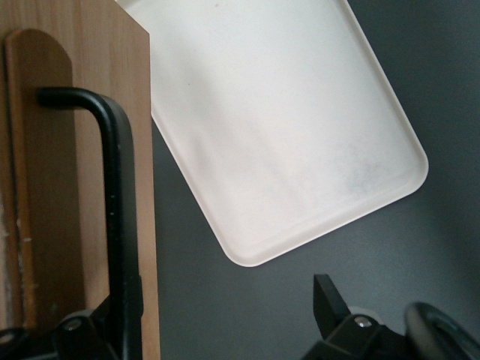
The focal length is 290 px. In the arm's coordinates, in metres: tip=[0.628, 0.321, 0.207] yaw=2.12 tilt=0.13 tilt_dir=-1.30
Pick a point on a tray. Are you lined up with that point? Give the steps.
Tray: at (280, 119)
Spot straight below the gripper: (257, 206)
Offset right in the picture ≈ 0.029 m
Offset up in the picture ≈ 0.107 m
Picture right, in the arm's axes = (cos(yaw), sin(yaw)) = (cos(2.12), sin(2.12)) = (-0.522, 0.853)
Picture up, in the arm's axes = (-sin(yaw), cos(yaw)) = (-0.853, -0.522)
Move = offset right * picture right + offset up * picture up = 0.029 * (-0.522, 0.853) + 0.107 * (-0.853, -0.522) = (-0.106, -0.031) m
Target = tip + move = (0.628, 0.321) + (-0.106, -0.031) = (0.522, 0.290) m
Length of the move = sqrt((-0.106)^2 + (-0.031)^2) = 0.110 m
Lined up (within 0.02 m)? 0.110 >= 0.02, so no
